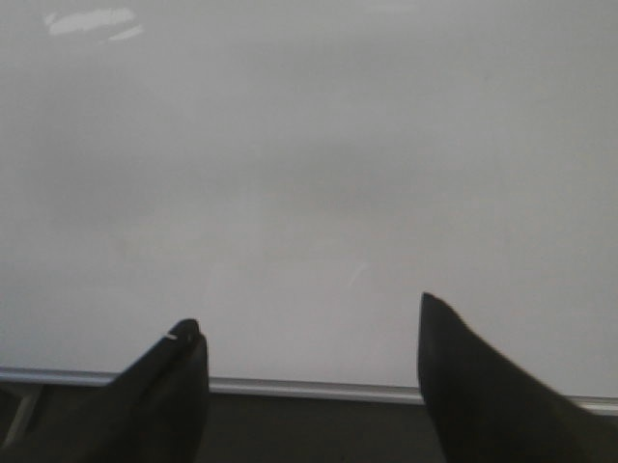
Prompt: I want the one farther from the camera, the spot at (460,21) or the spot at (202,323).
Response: spot at (202,323)

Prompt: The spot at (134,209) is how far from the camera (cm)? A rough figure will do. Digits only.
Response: 40

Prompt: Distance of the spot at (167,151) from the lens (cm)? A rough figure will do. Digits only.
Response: 37

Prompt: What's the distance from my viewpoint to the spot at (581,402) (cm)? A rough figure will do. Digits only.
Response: 40

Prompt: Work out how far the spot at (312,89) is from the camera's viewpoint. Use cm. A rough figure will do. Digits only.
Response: 33

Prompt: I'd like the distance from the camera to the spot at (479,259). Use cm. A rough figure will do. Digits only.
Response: 36

